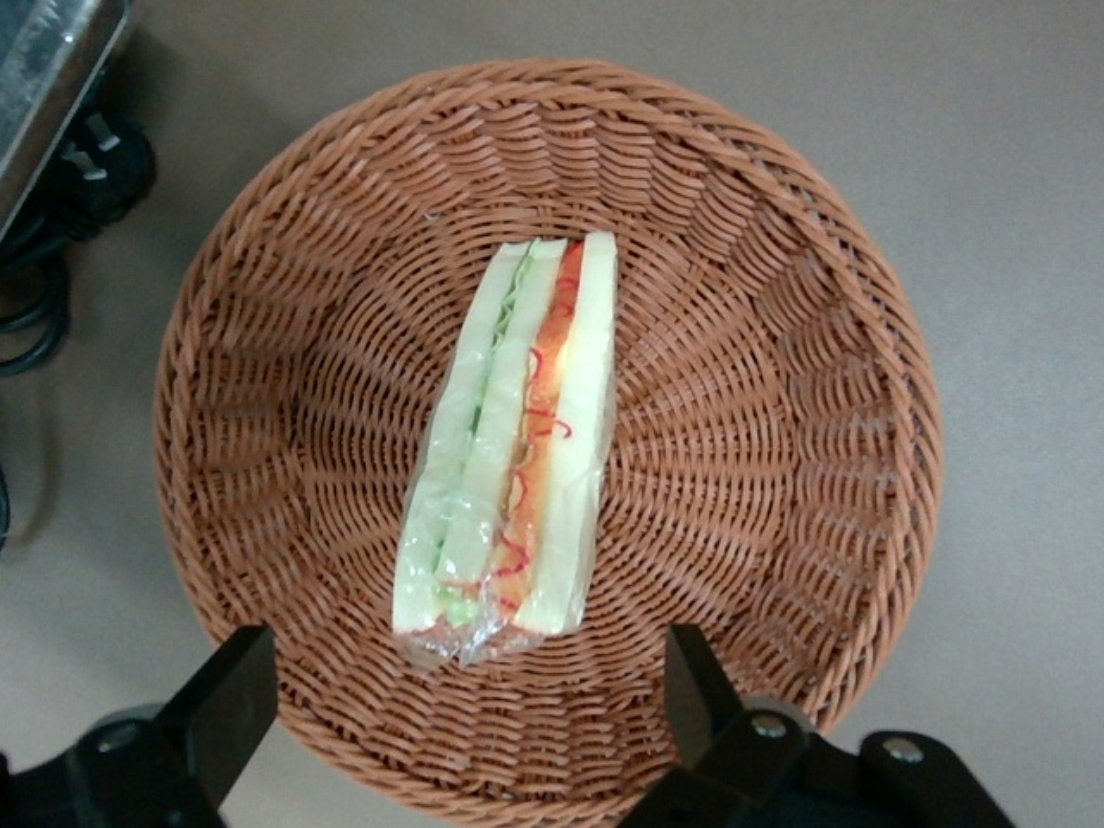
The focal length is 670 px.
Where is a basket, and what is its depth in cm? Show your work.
Location: (778, 432)
Edges: (188, 595), (896, 281)
Span in pixels = sqrt((896 - 188)^2 + (595 - 281)^2) = 775 px
Real span ≈ 29.4 cm
Depth = focal length * real span / span in pixels = 670 * 29.4 / 775 = 25.4 cm
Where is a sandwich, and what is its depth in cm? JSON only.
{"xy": [509, 459], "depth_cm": 19.6}
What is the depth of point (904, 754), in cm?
9.7
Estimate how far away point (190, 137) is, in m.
0.293
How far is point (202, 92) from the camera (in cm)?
28.9
